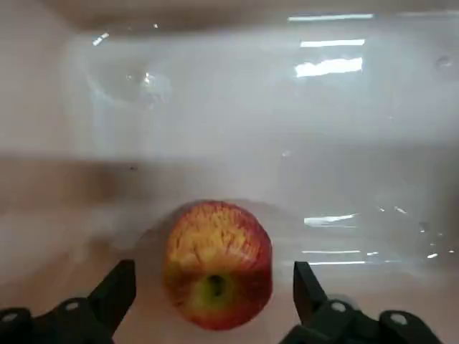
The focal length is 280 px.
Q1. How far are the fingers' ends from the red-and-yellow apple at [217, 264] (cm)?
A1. 1.5 cm

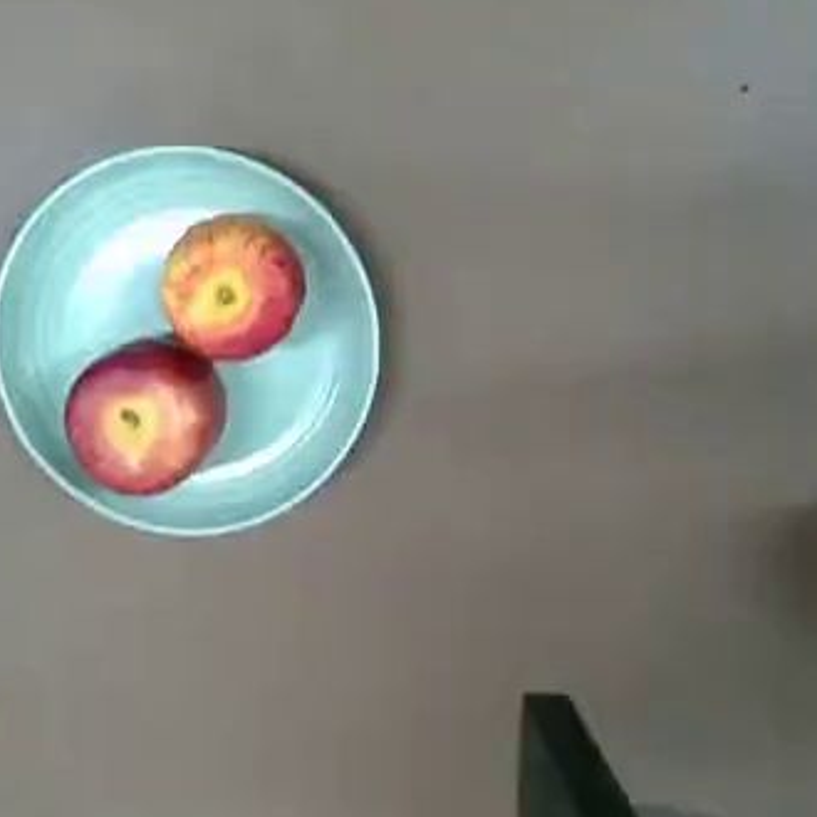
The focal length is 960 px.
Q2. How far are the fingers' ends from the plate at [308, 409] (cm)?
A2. 35.5 cm

